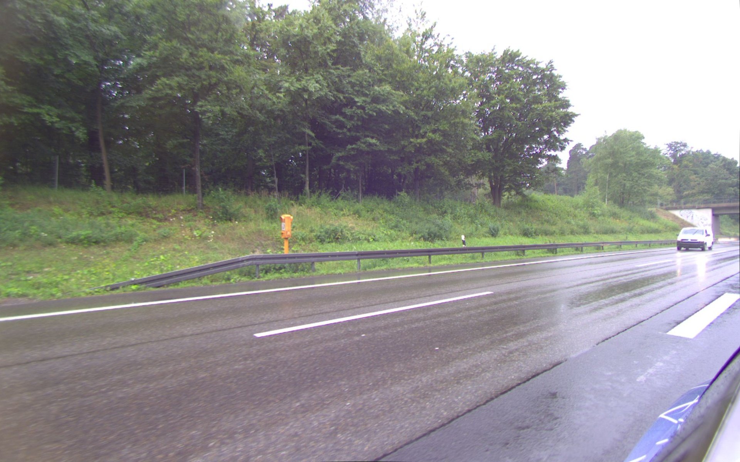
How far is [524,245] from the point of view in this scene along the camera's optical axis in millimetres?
21631

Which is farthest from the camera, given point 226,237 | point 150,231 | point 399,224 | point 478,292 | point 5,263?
point 399,224

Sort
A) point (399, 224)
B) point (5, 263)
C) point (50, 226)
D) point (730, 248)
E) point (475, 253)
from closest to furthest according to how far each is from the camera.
point (5, 263)
point (50, 226)
point (475, 253)
point (399, 224)
point (730, 248)

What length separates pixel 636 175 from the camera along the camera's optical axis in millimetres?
54379

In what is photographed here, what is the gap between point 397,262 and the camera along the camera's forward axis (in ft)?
53.9

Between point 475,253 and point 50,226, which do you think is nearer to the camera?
point 50,226

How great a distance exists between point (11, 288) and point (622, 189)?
61189mm

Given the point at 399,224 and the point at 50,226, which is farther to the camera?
the point at 399,224

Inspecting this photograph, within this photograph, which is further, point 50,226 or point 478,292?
point 50,226

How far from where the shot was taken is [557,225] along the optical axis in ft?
106

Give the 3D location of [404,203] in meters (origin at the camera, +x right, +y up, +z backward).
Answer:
(2.49, 1.42, -24.32)

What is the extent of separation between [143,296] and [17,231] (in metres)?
4.82

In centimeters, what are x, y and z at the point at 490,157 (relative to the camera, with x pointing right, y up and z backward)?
(1103, 588, -3378)

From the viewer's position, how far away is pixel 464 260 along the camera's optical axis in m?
17.9

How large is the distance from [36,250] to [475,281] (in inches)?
485

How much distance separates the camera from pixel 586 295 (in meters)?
8.57

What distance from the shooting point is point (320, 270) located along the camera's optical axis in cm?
1347

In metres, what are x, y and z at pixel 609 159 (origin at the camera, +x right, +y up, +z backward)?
(32.86, 8.67, -51.37)

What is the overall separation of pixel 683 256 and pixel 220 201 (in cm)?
2542

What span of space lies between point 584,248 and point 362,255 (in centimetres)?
2007

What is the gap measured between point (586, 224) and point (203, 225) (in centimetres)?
3325

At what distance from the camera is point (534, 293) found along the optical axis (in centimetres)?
885

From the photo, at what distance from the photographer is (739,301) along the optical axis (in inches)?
316
